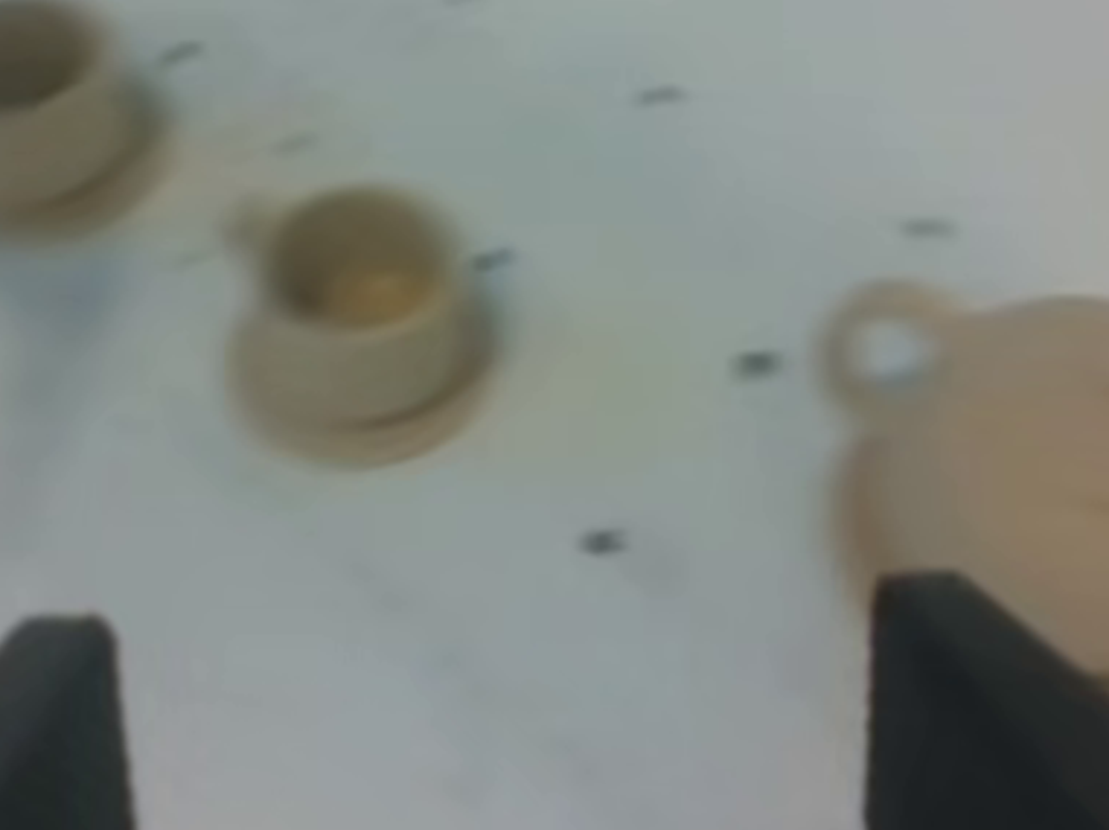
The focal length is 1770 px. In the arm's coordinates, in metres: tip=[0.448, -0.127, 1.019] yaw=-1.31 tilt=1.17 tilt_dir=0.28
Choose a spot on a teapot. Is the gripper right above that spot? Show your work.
Teapot: at (1095, 458)
Where the gripper would land: below the image
Gap right in the image ≈ 0.136 m
Gap up in the image ≈ 0.160 m
Image right, in the arm's axes = (cos(yaw), sin(yaw)) = (cos(-1.31), sin(-1.31)) = (0.258, -0.966)
Image up, in the arm's axes = (-sin(yaw), cos(yaw)) = (0.966, 0.258)
Move = gap right × image right + gap up × image up = 0.136 × (0.258, -0.966) + 0.160 × (0.966, 0.258) = (0.190, -0.090) m
New position = tip + move = (0.448, -0.127) + (0.190, -0.090) = (0.638, -0.217) m
Distance to move = √(0.190² + (-0.090)²) = 0.210 m
Lined up (within 0.02 m)? 0.210 ≥ 0.02, so no
